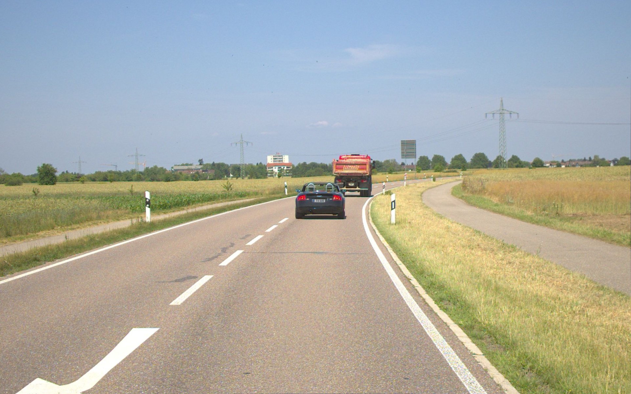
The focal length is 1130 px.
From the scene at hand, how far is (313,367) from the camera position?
8.98 metres

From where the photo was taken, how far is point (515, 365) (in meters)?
9.19

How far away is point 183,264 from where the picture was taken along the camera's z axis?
18892 millimetres

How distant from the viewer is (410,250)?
22607 mm

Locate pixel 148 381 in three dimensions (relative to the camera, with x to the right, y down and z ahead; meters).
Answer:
(-1.23, 1.36, 8.34)

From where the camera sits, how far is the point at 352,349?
10.0 meters

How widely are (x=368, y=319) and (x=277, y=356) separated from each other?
8.68 feet

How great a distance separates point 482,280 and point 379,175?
6241 centimetres

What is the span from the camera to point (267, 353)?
969cm

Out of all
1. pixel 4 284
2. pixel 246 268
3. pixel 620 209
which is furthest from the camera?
pixel 620 209

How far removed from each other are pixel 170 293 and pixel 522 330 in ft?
17.7

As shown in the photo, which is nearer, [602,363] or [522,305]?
[602,363]

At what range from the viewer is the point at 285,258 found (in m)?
20.6

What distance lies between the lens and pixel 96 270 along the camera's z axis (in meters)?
17.9

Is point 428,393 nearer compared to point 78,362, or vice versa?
point 428,393

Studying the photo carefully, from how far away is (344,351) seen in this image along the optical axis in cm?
983

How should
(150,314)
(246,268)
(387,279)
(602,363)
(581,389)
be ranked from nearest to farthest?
1. (581,389)
2. (602,363)
3. (150,314)
4. (387,279)
5. (246,268)

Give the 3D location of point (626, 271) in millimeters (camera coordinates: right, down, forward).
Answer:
(5746, 1376, 20859)

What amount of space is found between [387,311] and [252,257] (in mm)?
8458

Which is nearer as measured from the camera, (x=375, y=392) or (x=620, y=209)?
(x=375, y=392)

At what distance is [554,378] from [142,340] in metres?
3.85

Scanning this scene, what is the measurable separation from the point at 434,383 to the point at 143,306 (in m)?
5.55

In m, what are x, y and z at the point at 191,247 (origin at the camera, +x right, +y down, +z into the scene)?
(-2.61, 1.06, 23.77)
